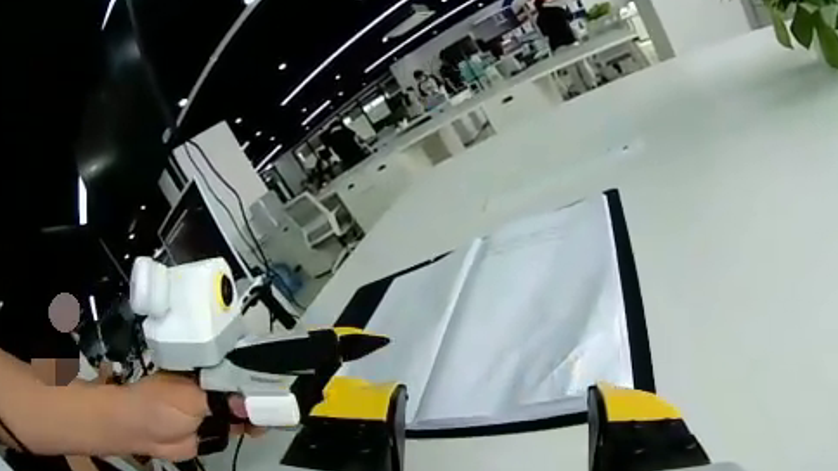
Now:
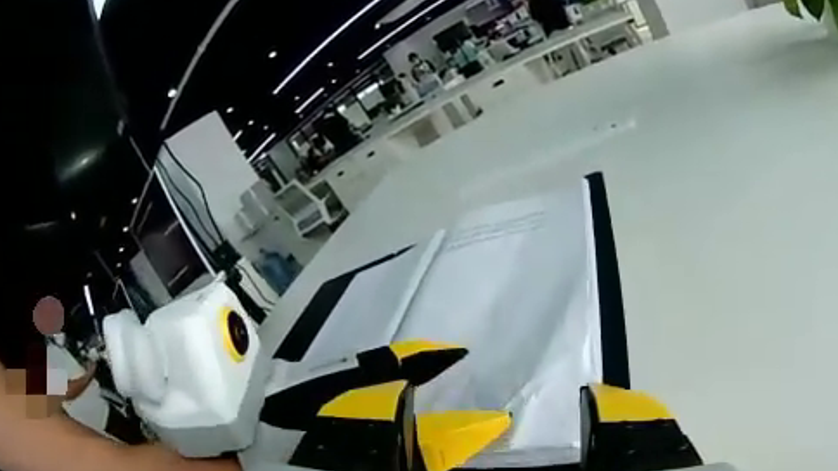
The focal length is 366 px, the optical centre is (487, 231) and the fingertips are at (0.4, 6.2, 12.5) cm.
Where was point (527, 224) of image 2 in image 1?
[555, 235]
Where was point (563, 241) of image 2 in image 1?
[588, 250]
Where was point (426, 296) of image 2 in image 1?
[472, 297]
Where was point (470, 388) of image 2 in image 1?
[511, 382]
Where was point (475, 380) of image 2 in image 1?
[516, 374]
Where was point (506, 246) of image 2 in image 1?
[538, 254]
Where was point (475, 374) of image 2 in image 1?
[516, 370]
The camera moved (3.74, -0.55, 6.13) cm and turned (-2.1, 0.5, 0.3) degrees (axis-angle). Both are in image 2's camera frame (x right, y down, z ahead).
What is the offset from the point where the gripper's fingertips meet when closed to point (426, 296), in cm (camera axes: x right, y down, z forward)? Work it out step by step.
In image 1: (472, 297)
Lens distortion: small
Without the rotation = (472, 297) rotated by (2.1, -0.5, -0.3) degrees = (469, 283)
Shift in x = 469 - 426 = 43 px
Pixels from centre = 469 - 487 = -18 px
Depth = (focal length * move right - pixels from centre * move ahead) / shift = (366 * 3.74 - (-18) * 6.13) / 43 = (1368.84 - (-110.34)) / 43 = 1479.18 / 43 = 34.4 cm
Right of the camera: about -5.8 cm
Down from the camera: about 6.3 cm
From the fingertips = (right, down, depth) - fingertips = (-5.8, 6.3, 34.4) - (0.4, 6.2, 12.5) = (-6.2, 0.1, 21.9) cm
Is that point where the fingertips would close? no
